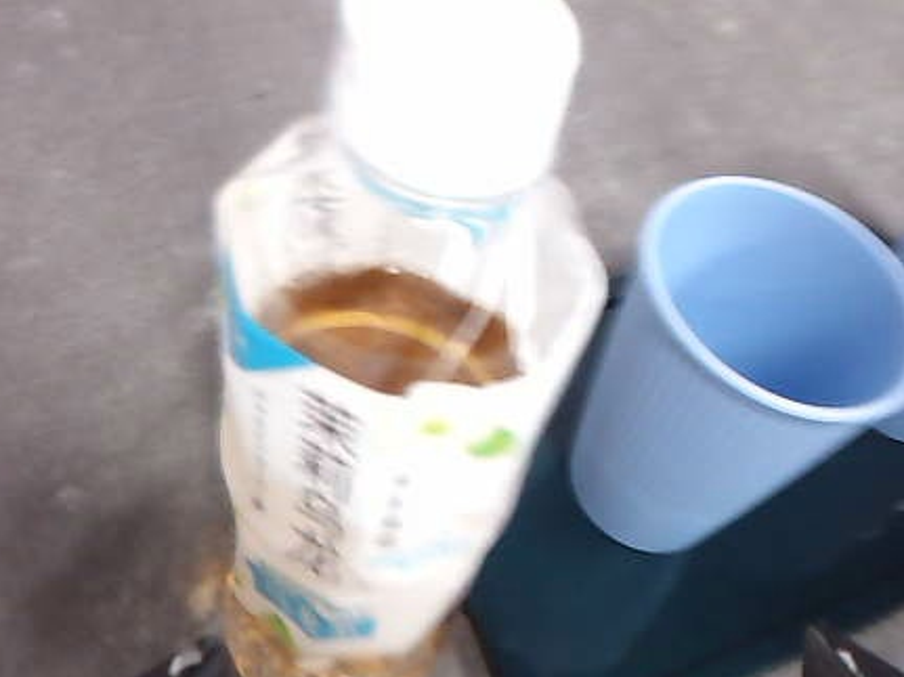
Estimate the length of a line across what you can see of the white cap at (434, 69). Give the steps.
Physical size ~ 3.0 cm
Edge pixels: (339, 60), (571, 82)
Size in the image = sqrt((571 - 339)**2 + (82 - 60)**2) = 233 px
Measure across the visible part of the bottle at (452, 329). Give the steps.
Physical size ~ 6.0 cm
Edge pixels: (225, 334), (594, 326)
Size in the image = sqrt((594 - 225)**2 + (334 - 326)**2) = 369 px
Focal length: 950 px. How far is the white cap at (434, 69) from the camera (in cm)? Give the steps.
Distance = focal length * physical size / size in the image = 950 * 3.0 / 233 = 12.2 cm
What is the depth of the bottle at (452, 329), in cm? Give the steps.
Distance = focal length * physical size / size in the image = 950 * 6.0 / 369 = 15.4 cm
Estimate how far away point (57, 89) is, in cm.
37.7
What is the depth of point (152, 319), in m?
0.333
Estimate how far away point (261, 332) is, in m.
0.142
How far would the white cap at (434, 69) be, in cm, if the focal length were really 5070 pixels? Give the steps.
Distance = focal length * physical size / size in the image = 5070 * 3.0 / 233 = 65.3 cm
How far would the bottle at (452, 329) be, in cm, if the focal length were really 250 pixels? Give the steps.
Distance = focal length * physical size / size in the image = 250 * 6.0 / 369 = 4.1 cm
